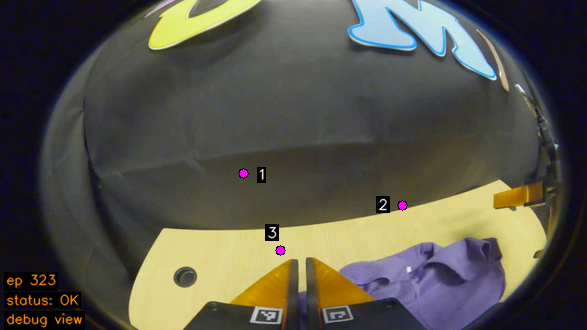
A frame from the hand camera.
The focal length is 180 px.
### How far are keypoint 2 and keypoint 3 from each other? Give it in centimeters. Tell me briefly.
About 29.3 cm.

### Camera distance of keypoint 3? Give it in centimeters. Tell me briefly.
28.5 cm, roughly.

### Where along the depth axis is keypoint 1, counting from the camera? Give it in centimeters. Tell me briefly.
30.7 cm or so.

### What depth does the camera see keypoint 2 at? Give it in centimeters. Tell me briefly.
Keypoint 2 sits about 33.8 cm away.

